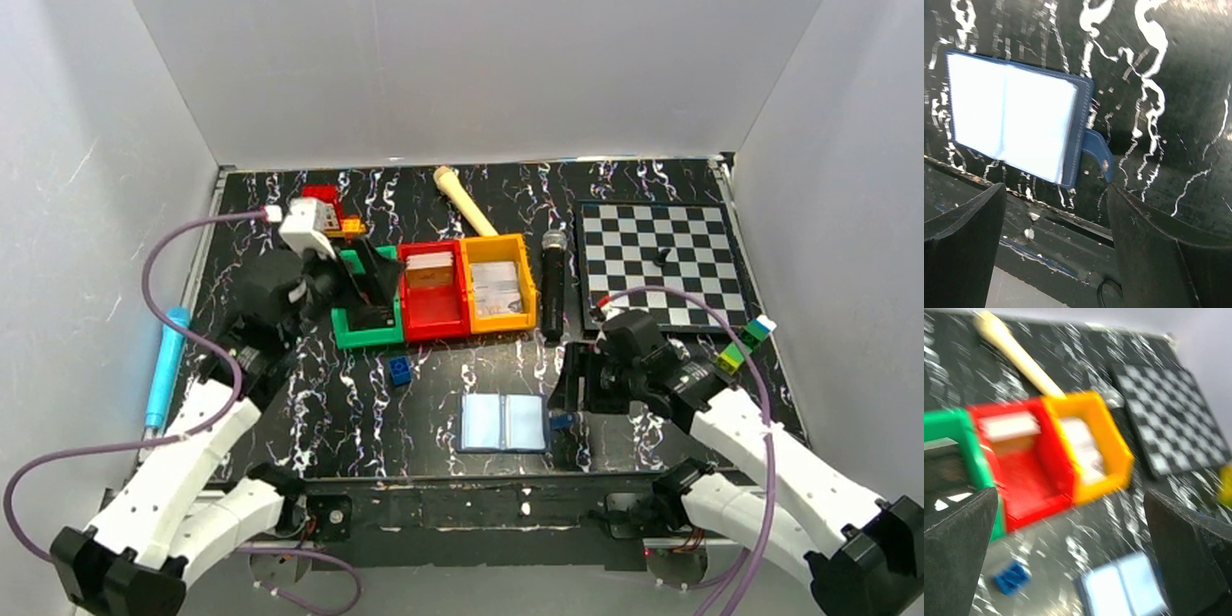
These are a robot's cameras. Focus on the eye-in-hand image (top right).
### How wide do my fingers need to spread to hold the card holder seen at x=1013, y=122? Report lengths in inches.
To grasp the card holder seen at x=1013, y=122, the gripper must open about 3.9in.

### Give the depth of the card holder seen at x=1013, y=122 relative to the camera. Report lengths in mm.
The card holder seen at x=1013, y=122 has a depth from the camera of 238mm.

